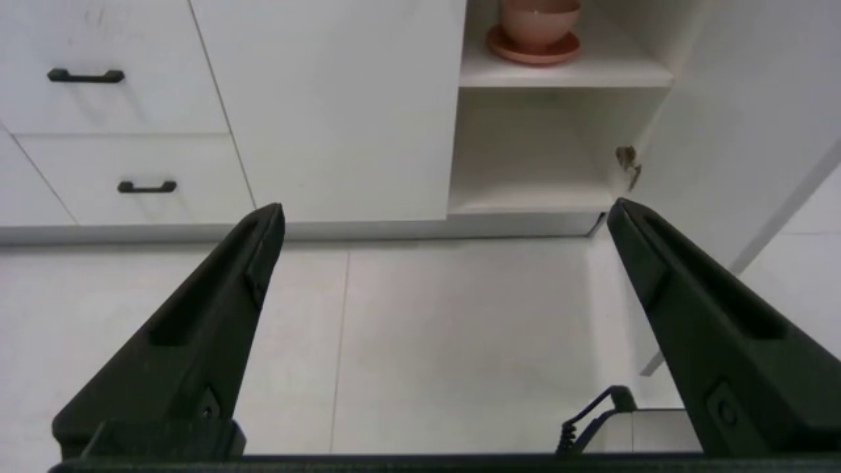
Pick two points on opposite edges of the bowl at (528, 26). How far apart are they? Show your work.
Actual span ≈ 12.0 cm
Opposite edges: (502, 26), (572, 26)
Apparent span = 572 - 502 = 70 px
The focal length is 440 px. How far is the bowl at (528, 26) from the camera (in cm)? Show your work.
Distance = focal length · actual span / apparent span = 440 · 12.0 / 70 = 75.4 cm
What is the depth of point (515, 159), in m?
1.035
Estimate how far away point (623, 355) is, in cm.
83.3
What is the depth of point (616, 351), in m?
0.837
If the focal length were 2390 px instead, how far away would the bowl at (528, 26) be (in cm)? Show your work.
Distance = focal length · actual span / apparent span = 2390 · 12.0 / 70 = 409.7 cm
